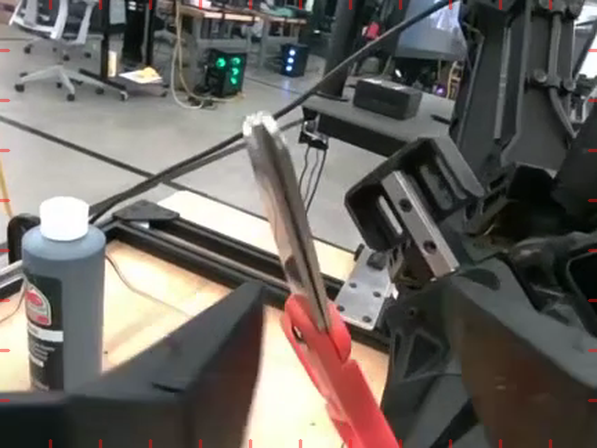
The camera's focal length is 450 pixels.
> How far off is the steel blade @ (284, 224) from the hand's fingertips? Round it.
The gap is 3 cm.
